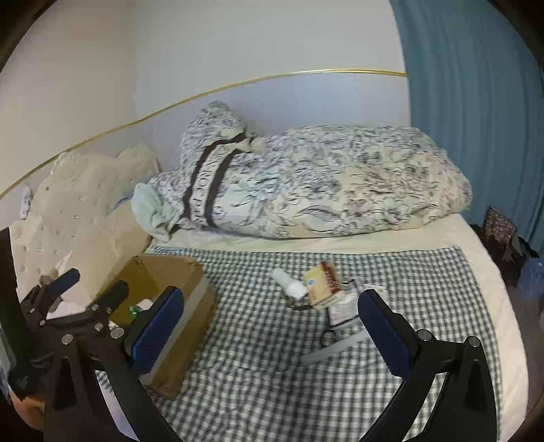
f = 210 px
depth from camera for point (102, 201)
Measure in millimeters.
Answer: It's about 1105 mm away.
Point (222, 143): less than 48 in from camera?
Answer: yes
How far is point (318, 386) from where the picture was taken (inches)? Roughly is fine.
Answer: I'd estimate 11 in.
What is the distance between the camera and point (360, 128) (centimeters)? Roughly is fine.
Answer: About 78 cm.
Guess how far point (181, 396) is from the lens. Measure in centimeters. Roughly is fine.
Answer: Maybe 28 cm.
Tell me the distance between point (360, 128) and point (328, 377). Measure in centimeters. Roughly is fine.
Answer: About 90 cm.
